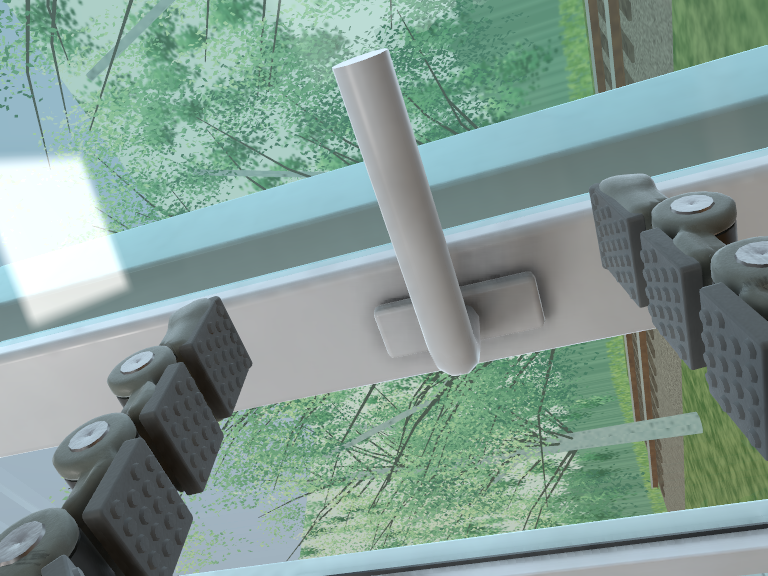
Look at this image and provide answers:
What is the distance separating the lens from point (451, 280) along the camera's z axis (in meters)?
0.21

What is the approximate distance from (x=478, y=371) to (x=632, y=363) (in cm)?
1081.5

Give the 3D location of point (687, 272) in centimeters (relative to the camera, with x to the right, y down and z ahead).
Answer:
(5.1, -0.3, 10.4)

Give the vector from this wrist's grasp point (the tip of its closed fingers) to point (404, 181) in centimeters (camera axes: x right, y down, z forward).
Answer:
(0.0, -3.6, 4.3)

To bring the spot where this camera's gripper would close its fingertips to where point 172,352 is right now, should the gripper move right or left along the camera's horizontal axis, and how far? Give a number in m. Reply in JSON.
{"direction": "left", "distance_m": 0.054}

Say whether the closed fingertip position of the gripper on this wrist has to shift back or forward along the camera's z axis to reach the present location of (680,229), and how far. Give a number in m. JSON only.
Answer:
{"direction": "back", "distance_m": 0.034}

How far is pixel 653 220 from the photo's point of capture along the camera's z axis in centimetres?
12.2

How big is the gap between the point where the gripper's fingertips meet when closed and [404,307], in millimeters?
113

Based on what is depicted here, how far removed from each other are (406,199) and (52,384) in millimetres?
226

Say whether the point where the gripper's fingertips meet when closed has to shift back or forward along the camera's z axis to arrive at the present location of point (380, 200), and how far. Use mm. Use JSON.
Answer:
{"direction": "forward", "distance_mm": 50}

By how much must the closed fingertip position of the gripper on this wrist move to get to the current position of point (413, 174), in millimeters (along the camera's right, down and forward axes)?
(3, -38, 44)

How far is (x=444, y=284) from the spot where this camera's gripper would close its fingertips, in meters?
0.06

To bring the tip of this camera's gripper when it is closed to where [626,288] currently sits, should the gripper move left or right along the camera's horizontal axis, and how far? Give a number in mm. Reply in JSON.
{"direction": "right", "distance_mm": 49}

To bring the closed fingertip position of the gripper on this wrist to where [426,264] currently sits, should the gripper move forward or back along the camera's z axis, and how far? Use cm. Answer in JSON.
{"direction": "forward", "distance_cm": 5.6}

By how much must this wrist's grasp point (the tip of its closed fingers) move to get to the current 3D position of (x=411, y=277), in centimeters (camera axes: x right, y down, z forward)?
(0.3, -0.6, 6.0)

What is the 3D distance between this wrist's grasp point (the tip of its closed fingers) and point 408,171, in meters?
0.06

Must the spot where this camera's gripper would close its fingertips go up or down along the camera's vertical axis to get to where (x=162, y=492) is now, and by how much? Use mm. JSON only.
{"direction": "down", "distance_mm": 35}

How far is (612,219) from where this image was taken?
0.445 ft

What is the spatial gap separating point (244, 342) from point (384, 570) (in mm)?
671

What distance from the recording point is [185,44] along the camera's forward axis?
13175 millimetres
